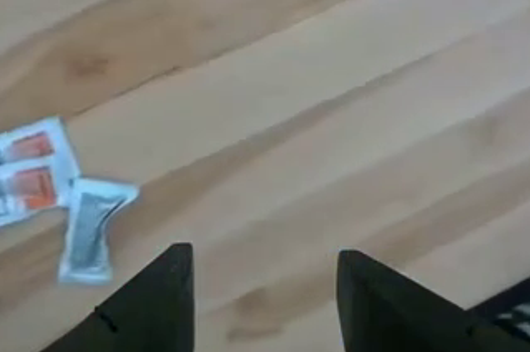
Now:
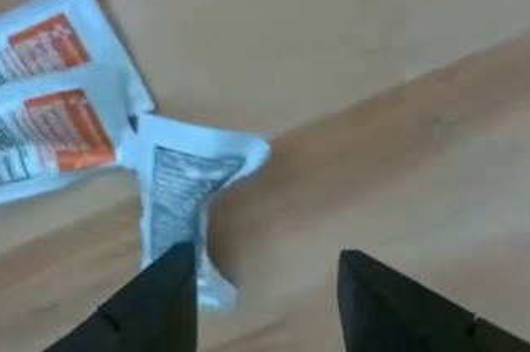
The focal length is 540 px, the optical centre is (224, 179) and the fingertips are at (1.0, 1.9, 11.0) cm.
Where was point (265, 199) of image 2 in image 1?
[134, 216]
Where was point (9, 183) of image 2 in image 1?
out of view
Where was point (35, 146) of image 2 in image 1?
[13, 197]
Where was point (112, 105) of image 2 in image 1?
[61, 173]
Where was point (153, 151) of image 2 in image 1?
[81, 195]
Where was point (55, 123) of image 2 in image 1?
[29, 184]
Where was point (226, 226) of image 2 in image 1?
[113, 233]
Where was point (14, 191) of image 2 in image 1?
[1, 221]
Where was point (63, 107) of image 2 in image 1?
[36, 175]
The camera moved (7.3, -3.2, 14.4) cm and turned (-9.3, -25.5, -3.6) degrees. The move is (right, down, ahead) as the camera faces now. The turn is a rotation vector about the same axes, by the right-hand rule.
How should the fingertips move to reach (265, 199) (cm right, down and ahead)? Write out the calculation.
Same point in image 1: (134, 216)
Lens distortion: small
With the camera's turn undone = (134, 216) rotated by (9.3, 25.5, 3.6) degrees = (380, 128)
Disparity in x = 380 − 265 = 115 px
Pixels from centre = 380 − 224 = 156 px
Depth = (focal length × move right − pixels from centre × move ahead) ÷ disparity = (540 × 7.3 − 156 × 14.4) ÷ 115 = (3942 − 2246.4) ÷ 115 = 1695.6 ÷ 115 = 14.7 cm
Right of the camera = (x − centre x) × depth ÷ focal length = (265 − 224) × 14.7 ÷ 540 = 1.1 cm
Down from the camera = (y − centre y) × depth ÷ focal length = (199 − 179) × 14.7 ÷ 540 = 0.5 cm
Offset = (right, down, depth) − fingertips = (1.1, 0.5, 14.7) − (1.0, 1.9, 11.0) = (0.1, -1.4, 3.7) cm
Between the fingers? no
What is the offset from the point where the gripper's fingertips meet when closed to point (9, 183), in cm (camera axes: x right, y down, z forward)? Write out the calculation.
Same point in image 1: out of view, so can't triangulate
Depth by eye ≈ 14.5 cm
Right of the camera = (x − centre x) × depth ÷ focal length = (9 − 224) × 14.5 ÷ 540 = -5.8 cm
Down from the camera = (y − centre y) × depth ÷ focal length = (183 − 179) × 14.5 ÷ 540 = 0.1 cm
Offset = (right, down, depth) − fingertips = (-5.8, 0.1, 14.5) − (1.0, 1.9, 11.0) = (-6.8, -1.8, 3.5) cm
Between the fingers? no
